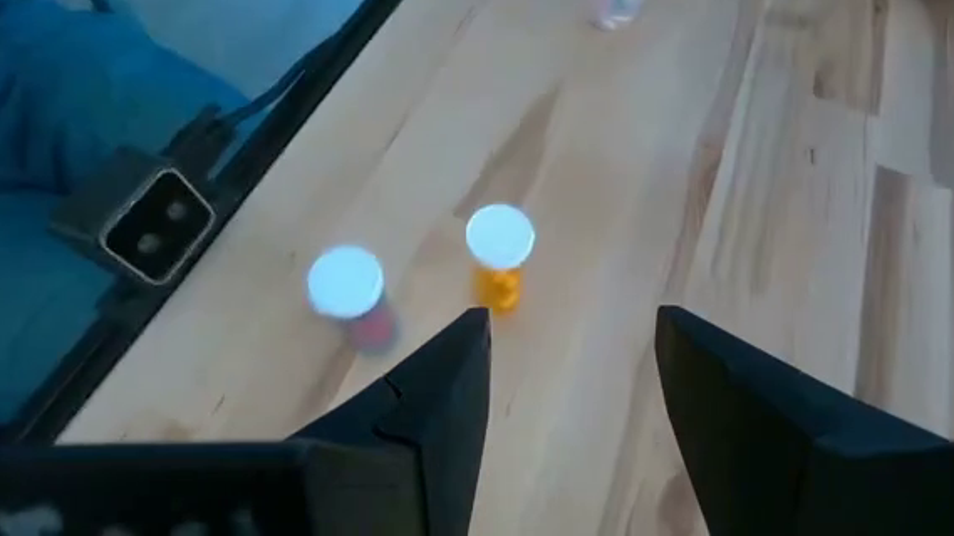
False or true: from the camera, it is false that the blue bottle at pixel 347,292 is right of the orange bottle at pixel 498,257? Answer: true
Looking from the camera, on which side of the blue bottle at pixel 347,292 would you find the orange bottle at pixel 498,257, right or left? Answer: right
